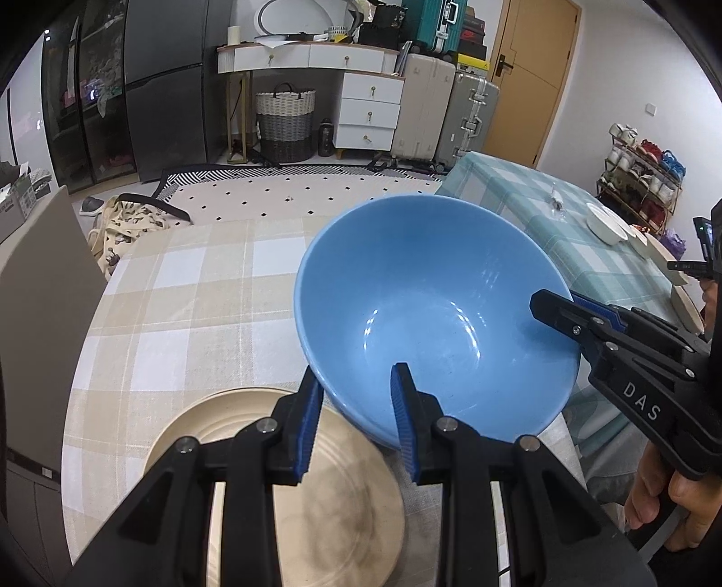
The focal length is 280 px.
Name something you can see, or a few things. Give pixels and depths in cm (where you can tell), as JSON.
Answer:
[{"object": "beige plate", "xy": [343, 510], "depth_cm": 16.8}, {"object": "light blue bowl", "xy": [433, 316], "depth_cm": 20.3}, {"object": "beige-checked table", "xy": [190, 294], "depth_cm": 30.6}, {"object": "grey cabinet", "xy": [41, 289]}]

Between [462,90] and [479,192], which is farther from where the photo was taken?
[462,90]

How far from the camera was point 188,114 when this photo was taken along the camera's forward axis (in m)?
1.02

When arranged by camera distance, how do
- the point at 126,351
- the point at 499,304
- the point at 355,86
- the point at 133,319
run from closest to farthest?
the point at 499,304 → the point at 126,351 → the point at 133,319 → the point at 355,86

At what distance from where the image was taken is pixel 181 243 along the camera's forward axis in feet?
1.20

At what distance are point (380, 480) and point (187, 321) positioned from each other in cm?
26.4

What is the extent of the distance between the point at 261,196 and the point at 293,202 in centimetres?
17.0

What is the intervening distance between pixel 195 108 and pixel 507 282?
63.41 inches

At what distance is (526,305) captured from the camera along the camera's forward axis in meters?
0.17

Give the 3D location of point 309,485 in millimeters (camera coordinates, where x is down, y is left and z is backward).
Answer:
(151, 40, -184)

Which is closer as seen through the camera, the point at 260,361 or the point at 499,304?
the point at 499,304

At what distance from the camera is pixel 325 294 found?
159 mm

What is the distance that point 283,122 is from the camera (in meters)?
1.26

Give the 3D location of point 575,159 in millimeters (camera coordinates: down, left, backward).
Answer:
(-1340, -2090, -1790)

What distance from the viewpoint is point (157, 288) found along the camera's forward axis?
0.30m

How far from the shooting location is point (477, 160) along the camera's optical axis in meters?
0.57

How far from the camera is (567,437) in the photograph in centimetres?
23.2

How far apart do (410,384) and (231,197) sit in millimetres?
1293
